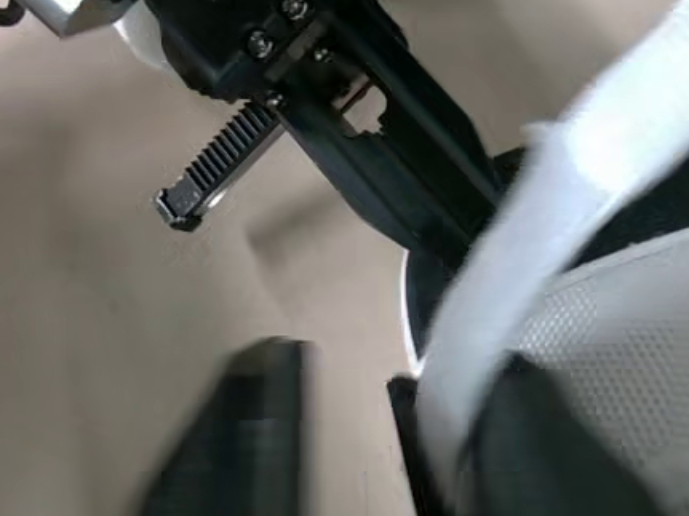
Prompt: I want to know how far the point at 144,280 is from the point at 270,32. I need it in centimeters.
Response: Just about 11.6 cm.

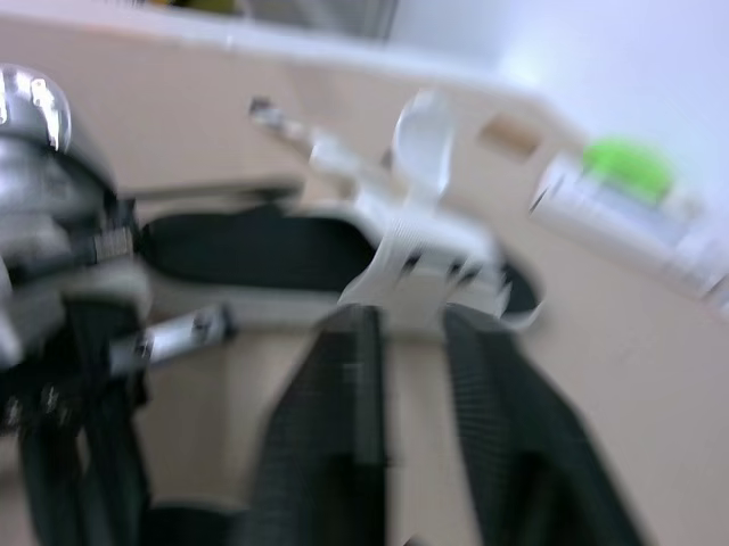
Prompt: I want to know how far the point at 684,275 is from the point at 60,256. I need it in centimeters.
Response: Just about 52.6 cm.

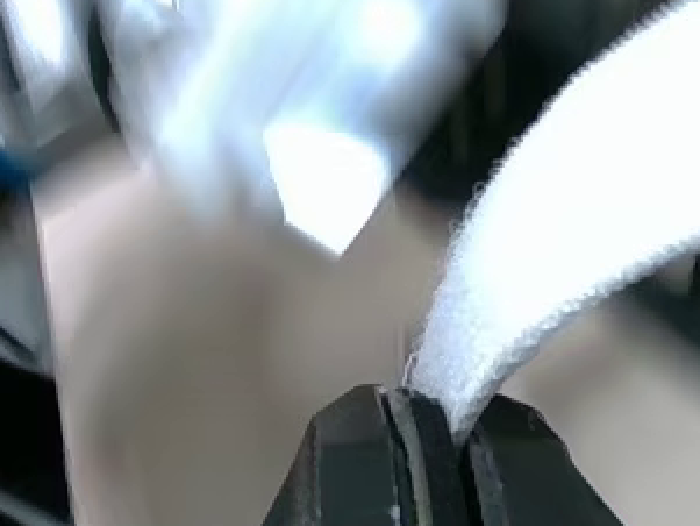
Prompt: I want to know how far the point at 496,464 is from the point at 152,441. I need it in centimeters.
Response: Just about 24.4 cm.

